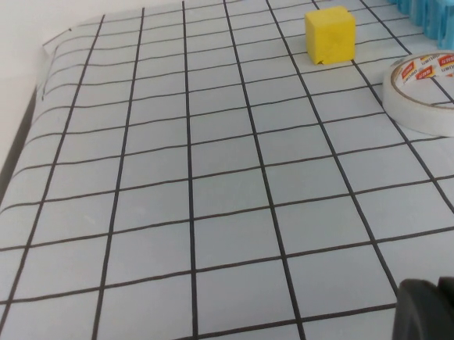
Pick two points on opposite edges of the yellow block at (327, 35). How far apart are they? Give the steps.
True span ≈ 4.8 cm
Edges: (305, 36), (355, 34)
Apparent span = √((355 - 305)² + (36 - 34)²) = 50 px
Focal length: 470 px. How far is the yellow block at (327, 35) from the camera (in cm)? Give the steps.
Distance = focal length · true span / apparent span = 470 · 4.8 / 50 = 45.1 cm
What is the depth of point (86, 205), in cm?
34.1
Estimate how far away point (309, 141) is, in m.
0.369
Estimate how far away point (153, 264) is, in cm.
28.9
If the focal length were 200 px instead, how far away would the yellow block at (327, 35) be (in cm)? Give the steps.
Distance = focal length · true span / apparent span = 200 · 4.8 / 50 = 19.2 cm
